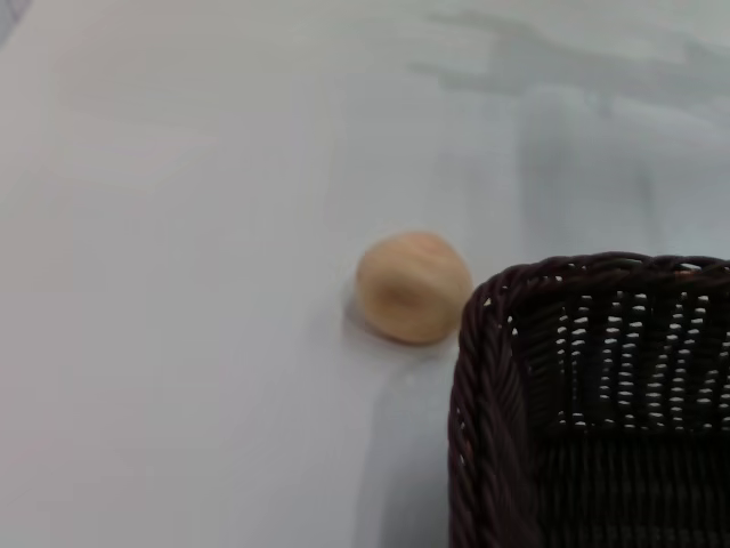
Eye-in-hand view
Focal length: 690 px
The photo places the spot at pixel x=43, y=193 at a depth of nineteen inches.
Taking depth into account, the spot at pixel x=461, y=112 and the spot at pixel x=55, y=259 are thirteen inches apart.
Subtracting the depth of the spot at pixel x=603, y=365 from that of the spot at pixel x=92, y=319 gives two inches.
